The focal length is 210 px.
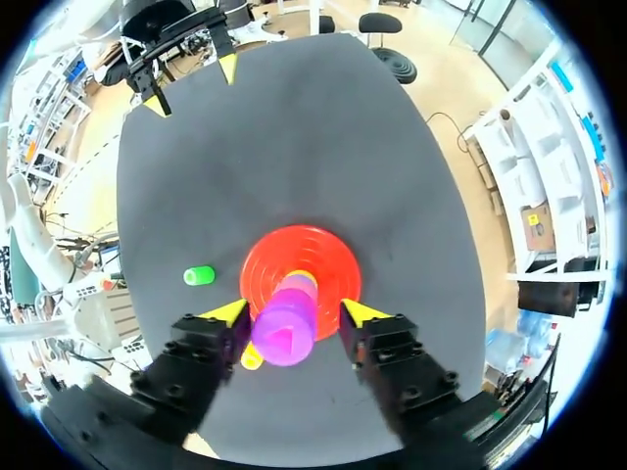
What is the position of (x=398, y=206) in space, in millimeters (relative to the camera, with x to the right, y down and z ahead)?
(150, -36, 298)

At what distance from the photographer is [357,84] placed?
0.327 meters

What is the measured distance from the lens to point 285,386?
0.270m

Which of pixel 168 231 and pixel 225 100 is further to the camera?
pixel 225 100

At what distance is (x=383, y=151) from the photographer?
30.9 centimetres

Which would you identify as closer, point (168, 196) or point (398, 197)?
point (398, 197)

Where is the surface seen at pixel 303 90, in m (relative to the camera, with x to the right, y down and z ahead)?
(0.002, -0.264, 0.332)

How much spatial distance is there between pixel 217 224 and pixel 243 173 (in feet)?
0.303

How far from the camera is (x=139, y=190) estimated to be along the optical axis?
1.086ft

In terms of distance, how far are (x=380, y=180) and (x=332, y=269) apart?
0.158 m

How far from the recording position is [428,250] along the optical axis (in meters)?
0.286

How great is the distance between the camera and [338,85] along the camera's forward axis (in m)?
0.329

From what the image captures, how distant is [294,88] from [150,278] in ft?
1.495

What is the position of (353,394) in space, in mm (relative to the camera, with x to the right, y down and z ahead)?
(87, 282, 262)

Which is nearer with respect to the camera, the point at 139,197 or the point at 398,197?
the point at 398,197

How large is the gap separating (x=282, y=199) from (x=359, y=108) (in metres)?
0.220

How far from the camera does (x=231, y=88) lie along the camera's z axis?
1.130 ft

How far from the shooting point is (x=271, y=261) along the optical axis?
27.6 cm

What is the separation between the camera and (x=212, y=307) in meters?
0.295

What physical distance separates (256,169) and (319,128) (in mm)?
127

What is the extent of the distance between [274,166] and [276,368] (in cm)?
32.5
